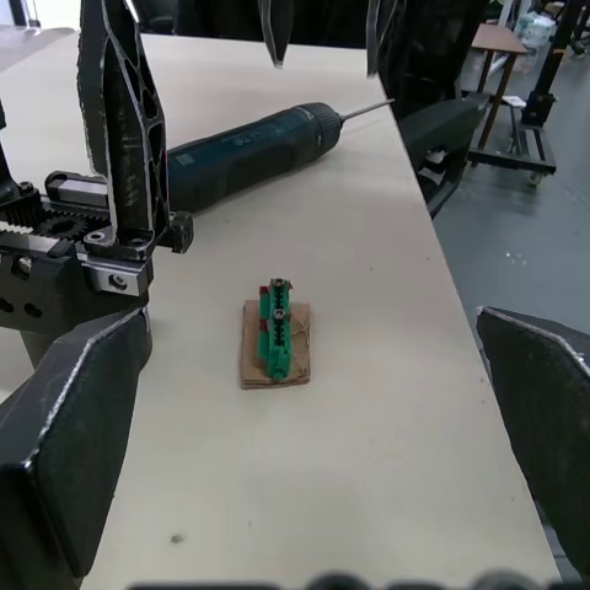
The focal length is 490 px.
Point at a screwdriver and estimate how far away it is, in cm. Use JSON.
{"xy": [214, 166], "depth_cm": 29.1}
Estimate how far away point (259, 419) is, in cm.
17.8
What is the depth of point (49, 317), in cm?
15.2
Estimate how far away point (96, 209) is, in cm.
17.5
